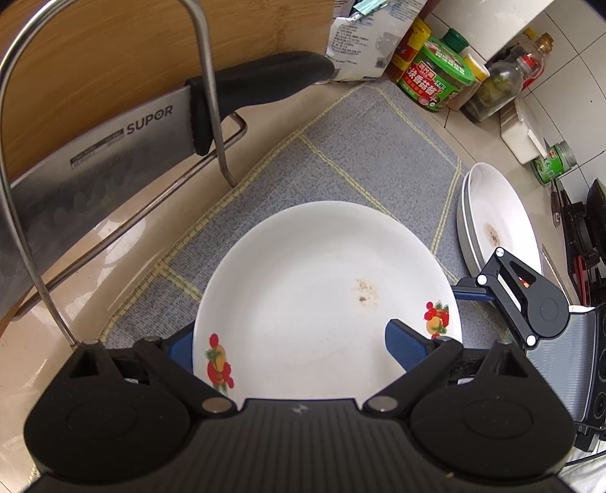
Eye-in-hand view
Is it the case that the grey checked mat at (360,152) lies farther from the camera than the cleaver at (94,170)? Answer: Yes.
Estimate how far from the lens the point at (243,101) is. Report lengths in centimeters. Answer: It's 12.3 cm away.
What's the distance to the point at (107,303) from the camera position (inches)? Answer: It's roughly 5.2 in from the lens.
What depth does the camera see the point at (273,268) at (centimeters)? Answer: 15.5 cm or so.
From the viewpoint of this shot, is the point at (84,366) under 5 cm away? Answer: No.
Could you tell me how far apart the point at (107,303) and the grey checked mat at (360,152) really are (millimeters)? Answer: Roughly 233 mm in a straight line.
